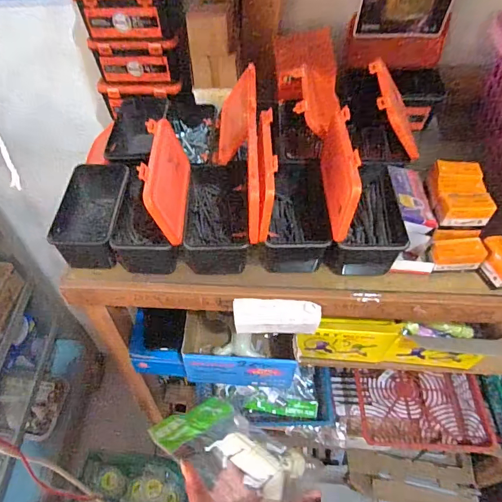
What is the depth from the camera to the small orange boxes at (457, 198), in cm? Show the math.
Edge pixels: (429, 199), (493, 199)
True size across the view ≈ 7.6 cm
Size in pixels = 493 - 429 = 64 px
Focal length ≈ 400 px
Depth = focal length · true size / size in pixels = 400 · 7.6 / 64 = 47.5 cm
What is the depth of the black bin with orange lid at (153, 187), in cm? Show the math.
Edge pixels: (167, 120), (131, 273)
True size across the view ≈ 19.3 cm
Size in pixels = √((167 - 131)² + (273 - 120)²) = 157 px
Depth = focal length · true size / size in pixels = 400 · 19.3 / 157 = 49.2 cm
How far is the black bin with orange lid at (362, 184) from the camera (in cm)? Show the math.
Edge pixels: (347, 107), (356, 275)
True size across the view ≈ 19.7 cm
Size in pixels = √((356 - 347)² + (275 - 107)²) = 168 px
Depth = focal length · true size / size in pixels = 400 · 19.7 / 168 = 46.9 cm
